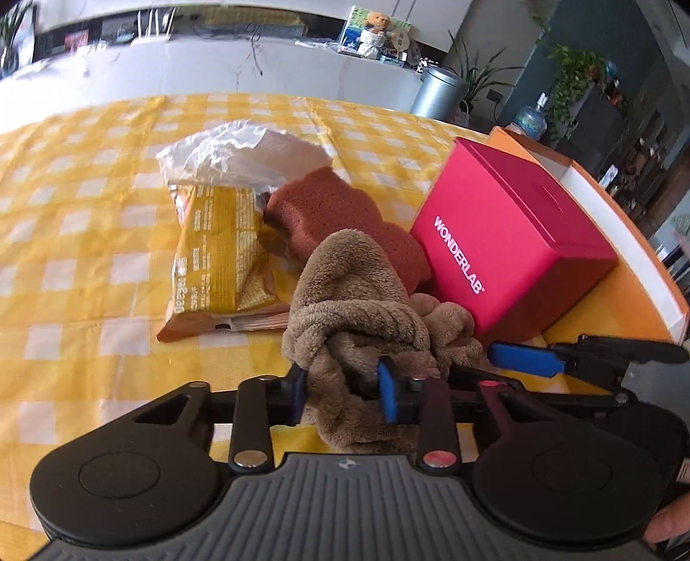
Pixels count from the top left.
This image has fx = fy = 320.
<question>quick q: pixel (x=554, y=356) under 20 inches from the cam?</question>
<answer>yes</answer>
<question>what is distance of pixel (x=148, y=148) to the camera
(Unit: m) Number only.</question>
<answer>0.283</answer>
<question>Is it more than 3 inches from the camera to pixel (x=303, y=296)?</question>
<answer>yes</answer>
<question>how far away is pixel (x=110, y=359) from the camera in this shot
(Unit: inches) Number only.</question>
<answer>6.0</answer>
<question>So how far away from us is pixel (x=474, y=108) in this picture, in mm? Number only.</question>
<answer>2127</answer>
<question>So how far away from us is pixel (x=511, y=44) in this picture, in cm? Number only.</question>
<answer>165.5</answer>
